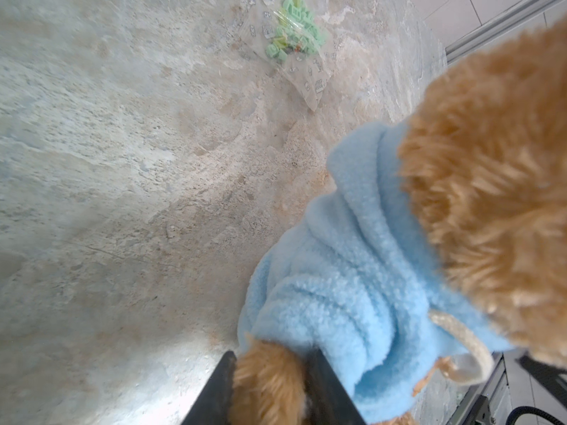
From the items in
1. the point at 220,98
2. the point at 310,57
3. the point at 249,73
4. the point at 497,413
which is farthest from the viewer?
the point at 497,413

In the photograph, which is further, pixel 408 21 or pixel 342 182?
pixel 408 21

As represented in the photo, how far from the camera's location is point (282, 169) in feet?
0.677

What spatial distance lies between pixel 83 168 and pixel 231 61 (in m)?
0.130

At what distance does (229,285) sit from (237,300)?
0.011 meters

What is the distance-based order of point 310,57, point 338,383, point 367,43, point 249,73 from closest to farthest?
1. point 338,383
2. point 249,73
3. point 310,57
4. point 367,43

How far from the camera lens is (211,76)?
0.175 meters

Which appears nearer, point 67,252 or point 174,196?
point 67,252

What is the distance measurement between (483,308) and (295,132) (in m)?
0.189

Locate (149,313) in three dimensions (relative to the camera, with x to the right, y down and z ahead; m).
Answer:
(-0.073, 0.051, 0.123)

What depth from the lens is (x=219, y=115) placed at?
174 millimetres

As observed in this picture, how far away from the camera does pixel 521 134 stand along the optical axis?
0.055 metres

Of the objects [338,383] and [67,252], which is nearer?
[338,383]

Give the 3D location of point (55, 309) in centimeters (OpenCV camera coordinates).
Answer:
(-10.2, 4.0, 9.9)

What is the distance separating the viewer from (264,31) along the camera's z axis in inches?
8.54

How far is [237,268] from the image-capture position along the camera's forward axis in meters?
0.162

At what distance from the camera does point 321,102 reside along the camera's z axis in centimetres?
26.2

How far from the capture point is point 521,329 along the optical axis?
63mm

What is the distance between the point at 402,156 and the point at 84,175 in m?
0.142

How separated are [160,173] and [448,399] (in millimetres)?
487

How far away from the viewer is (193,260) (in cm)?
14.4

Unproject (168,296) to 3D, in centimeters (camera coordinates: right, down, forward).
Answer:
(-6.6, 4.5, 13.1)

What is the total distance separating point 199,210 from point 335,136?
0.178 meters
